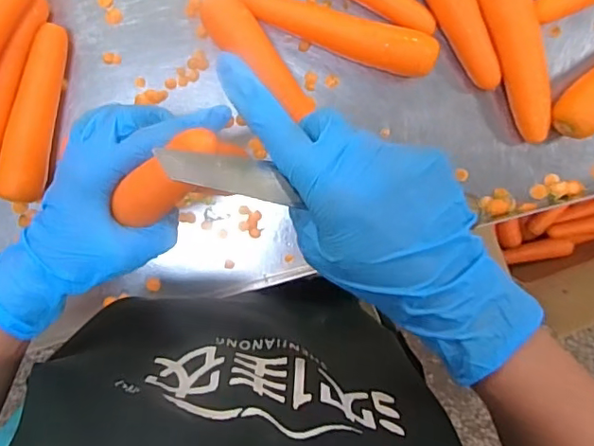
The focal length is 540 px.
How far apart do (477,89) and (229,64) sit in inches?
12.76

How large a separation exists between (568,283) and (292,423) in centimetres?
101.5

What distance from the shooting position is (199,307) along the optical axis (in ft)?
1.462

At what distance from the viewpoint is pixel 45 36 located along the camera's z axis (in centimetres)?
48.4

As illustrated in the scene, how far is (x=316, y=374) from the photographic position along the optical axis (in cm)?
36.2

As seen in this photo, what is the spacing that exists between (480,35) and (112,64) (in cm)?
34.6

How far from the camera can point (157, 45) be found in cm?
51.9

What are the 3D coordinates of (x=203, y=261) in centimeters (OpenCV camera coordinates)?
(-9.5, 3.8, 53.9)

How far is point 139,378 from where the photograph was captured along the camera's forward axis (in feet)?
1.082

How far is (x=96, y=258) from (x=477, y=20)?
1.264ft

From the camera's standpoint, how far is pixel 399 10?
0.506 metres

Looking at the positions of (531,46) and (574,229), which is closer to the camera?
(531,46)

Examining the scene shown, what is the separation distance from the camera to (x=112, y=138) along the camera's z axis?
322mm

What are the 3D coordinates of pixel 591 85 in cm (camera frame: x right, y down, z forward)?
(25.3, -12.2, 50.9)

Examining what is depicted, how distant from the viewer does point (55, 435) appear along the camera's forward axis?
0.264 m

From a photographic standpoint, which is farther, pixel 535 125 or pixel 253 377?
pixel 535 125

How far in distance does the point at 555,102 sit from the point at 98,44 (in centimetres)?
43.4

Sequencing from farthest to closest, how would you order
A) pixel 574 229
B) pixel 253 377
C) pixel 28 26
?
pixel 574 229
pixel 28 26
pixel 253 377

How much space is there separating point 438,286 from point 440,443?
0.110 meters

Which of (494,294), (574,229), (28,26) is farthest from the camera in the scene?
(574,229)

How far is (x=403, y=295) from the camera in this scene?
0.281m

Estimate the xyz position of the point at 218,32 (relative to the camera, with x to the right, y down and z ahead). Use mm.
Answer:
(-72, -175, 482)

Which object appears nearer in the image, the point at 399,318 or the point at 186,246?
the point at 399,318
